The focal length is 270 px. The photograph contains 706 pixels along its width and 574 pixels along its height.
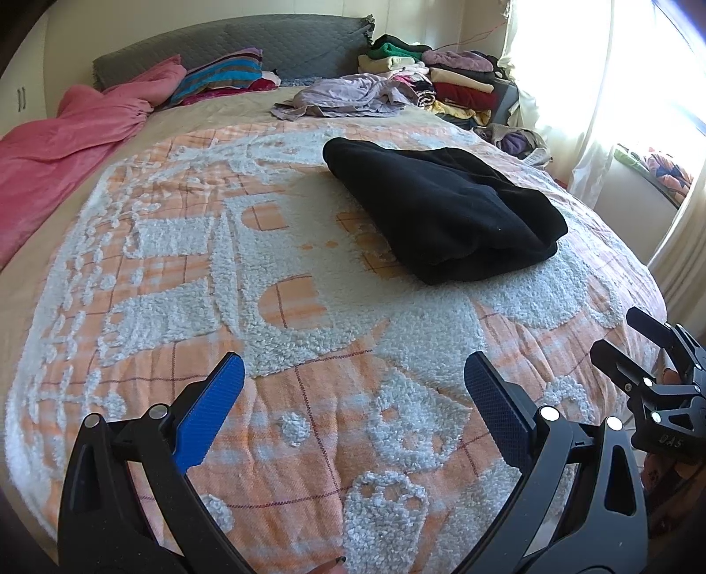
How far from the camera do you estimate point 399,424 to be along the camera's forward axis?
0.436ft

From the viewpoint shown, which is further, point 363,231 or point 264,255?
point 363,231

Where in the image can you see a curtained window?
(626, 88)

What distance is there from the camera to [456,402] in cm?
14.3

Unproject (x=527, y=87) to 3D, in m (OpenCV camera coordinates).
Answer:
(1.252, -1.385, 1.253)

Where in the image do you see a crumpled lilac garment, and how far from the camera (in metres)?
(344,97), 0.704 metres

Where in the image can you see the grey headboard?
[282, 40]

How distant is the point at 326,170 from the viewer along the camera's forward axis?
0.358 metres

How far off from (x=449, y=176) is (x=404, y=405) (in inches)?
8.45

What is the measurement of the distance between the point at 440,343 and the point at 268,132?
0.541 meters

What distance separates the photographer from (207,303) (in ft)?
0.588

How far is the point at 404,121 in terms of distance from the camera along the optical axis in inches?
28.63

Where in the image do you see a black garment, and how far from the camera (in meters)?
(445, 207), 0.180 meters

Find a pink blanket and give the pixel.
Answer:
(66, 132)

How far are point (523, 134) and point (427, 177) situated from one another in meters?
1.626

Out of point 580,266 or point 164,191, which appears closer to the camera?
point 580,266

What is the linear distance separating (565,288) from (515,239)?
108 mm

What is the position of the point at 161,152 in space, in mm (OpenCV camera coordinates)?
(-365, -247, 381)

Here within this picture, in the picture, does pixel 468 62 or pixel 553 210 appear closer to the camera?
pixel 553 210

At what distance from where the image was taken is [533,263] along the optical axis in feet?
0.773

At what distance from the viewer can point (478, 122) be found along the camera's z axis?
1477mm

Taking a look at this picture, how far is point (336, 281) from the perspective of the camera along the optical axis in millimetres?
205
